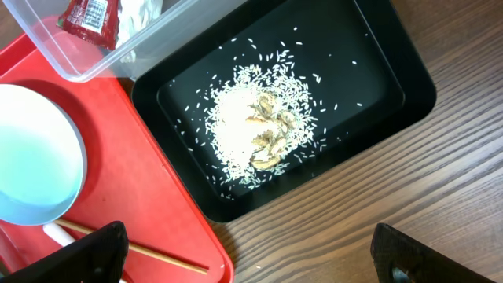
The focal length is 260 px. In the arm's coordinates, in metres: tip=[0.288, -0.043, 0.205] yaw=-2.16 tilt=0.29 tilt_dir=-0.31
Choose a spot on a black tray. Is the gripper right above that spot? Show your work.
Black tray: at (350, 31)
Where the gripper would land: (264, 145)
Gap right in the picture ≈ 0.089 m
Gap up in the picture ≈ 0.124 m
Picture right, in the arm's axes = (cos(yaw), sin(yaw)) = (cos(-2.16), sin(-2.16)) = (-0.556, -0.831)
Picture up, in the arm's axes = (-sin(yaw), cos(yaw)) = (0.831, -0.556)
Move = gap right × picture right + gap up × picture up = 0.089 × (-0.556, -0.831) + 0.124 × (0.831, -0.556) = (0.054, -0.143) m
Goal = tip + move = (0.288, -0.043) + (0.054, -0.143) = (0.342, -0.186) m
Length of the move = √(0.054² + (-0.143)²) = 0.153 m
Lined up (within 0.02 m)? 0.153 ≥ 0.02, so no
